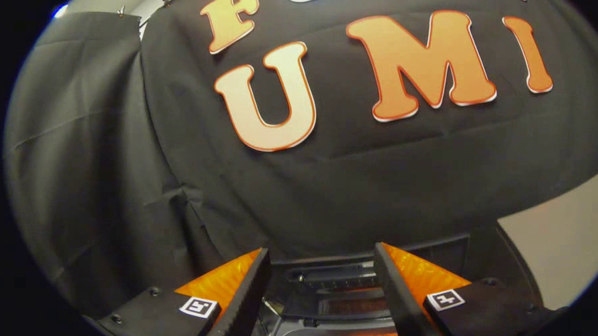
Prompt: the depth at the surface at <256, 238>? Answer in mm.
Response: 755 mm.

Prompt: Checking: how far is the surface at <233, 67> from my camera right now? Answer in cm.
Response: 61.0 cm.

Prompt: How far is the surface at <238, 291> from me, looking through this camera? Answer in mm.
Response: 94 mm.

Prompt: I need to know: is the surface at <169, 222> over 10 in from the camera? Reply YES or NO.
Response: YES.

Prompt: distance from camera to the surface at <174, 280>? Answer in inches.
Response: 23.8 in.

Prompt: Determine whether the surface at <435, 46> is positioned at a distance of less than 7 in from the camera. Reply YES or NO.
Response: NO.

